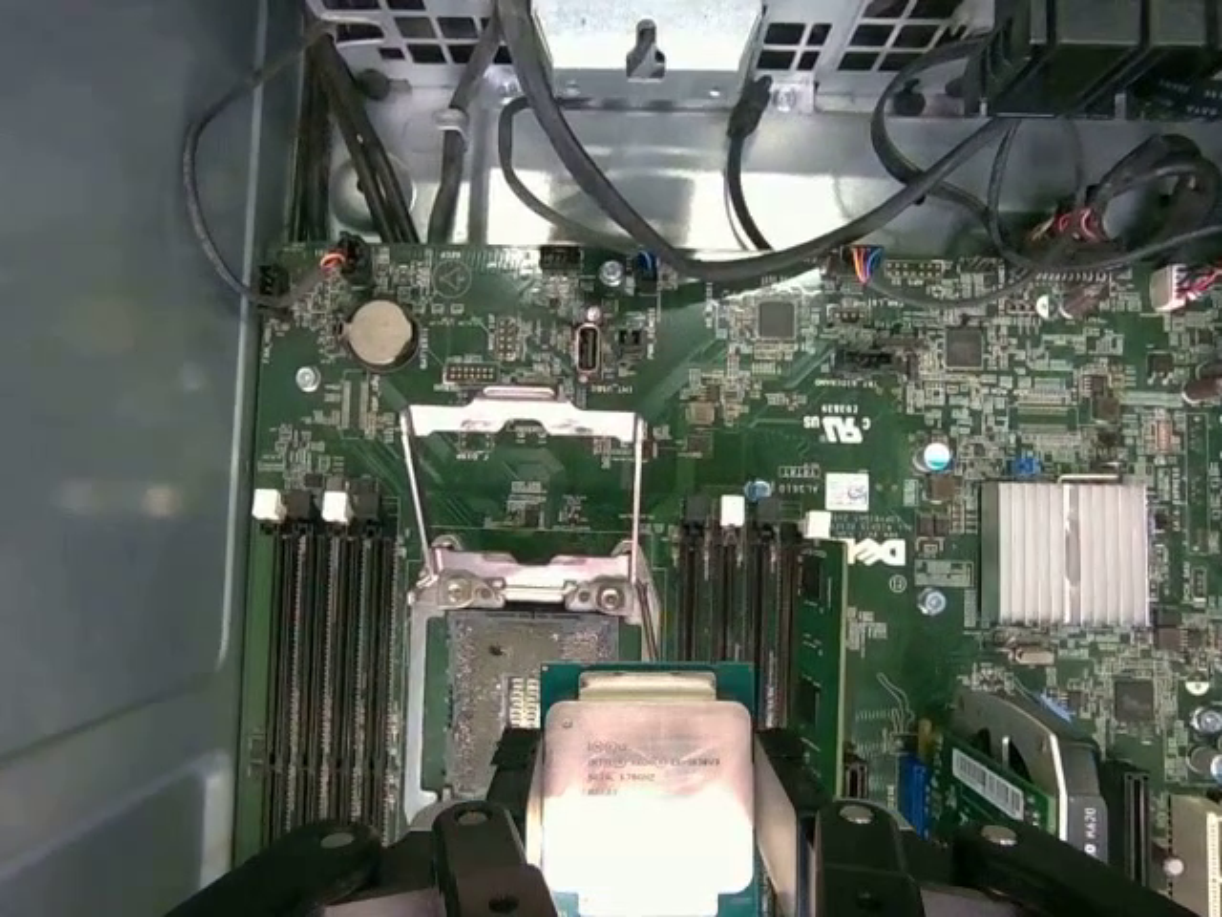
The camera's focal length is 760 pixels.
* **the motherboard located at (936, 516) camera range (centimeters):** 23.0
* **the silver heatsink located at (1062, 545)–the motherboard located at (936, 516) distance (centimeters):** 3.5
* **estimated width of the silver heatsink located at (1062, 545) (centimeters):** 4.6
